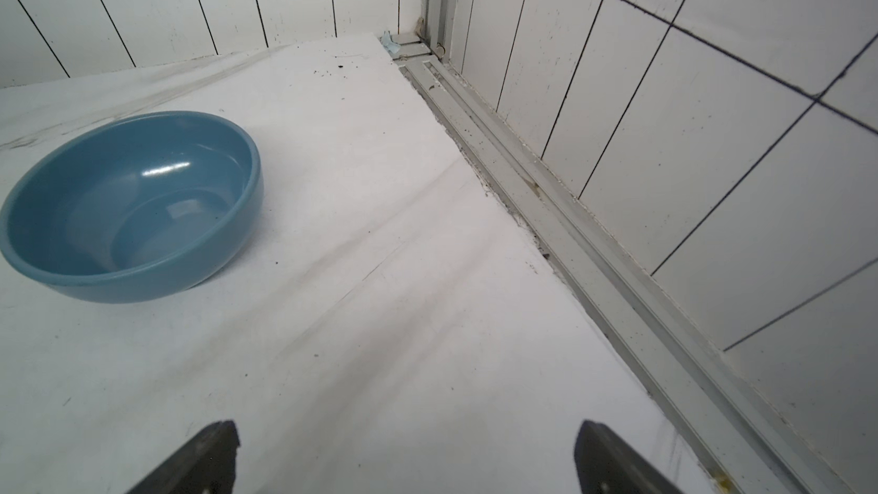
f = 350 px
Do we move right or left to line up with the blue bowl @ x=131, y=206?
The answer is left.
Distance from the jaw tips to the blue bowl along the approach axis?
The blue bowl is 13.9 cm ahead.
